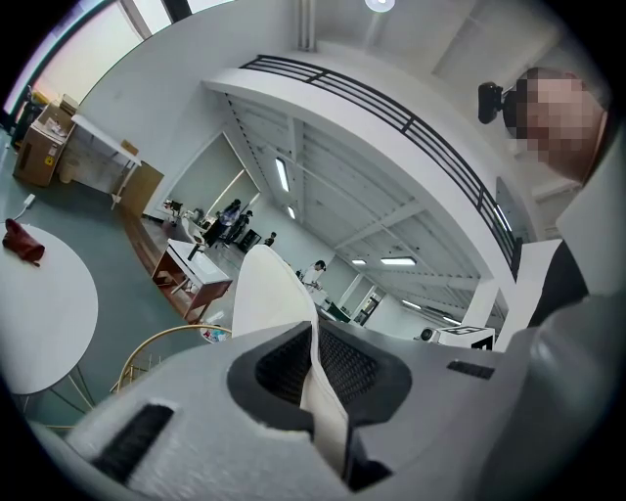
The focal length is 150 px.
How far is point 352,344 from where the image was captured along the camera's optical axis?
0.07m

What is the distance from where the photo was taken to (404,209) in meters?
1.80

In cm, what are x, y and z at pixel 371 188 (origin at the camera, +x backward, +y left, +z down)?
(-203.6, -87.5, -90.7)

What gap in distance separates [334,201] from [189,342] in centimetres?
331.8

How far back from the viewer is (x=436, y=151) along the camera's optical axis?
1382 millimetres

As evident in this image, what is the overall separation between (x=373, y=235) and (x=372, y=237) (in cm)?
12.4

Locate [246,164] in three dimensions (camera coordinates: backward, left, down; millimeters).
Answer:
(-3913, 1995, -2552)

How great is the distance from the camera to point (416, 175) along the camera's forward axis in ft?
3.75

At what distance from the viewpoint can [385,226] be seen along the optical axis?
2340mm

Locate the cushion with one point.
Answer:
(266, 292)

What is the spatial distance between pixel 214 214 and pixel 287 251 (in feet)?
9.00

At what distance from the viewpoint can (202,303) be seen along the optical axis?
1209mm

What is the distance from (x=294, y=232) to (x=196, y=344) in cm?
437.0

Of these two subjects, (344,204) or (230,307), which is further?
(344,204)

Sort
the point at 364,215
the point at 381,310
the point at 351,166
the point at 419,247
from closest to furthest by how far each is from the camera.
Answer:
the point at 351,166
the point at 419,247
the point at 364,215
the point at 381,310

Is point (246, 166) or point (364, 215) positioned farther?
point (246, 166)

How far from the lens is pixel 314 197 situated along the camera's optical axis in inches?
144.50

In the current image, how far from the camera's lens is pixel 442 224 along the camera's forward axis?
4.217 ft
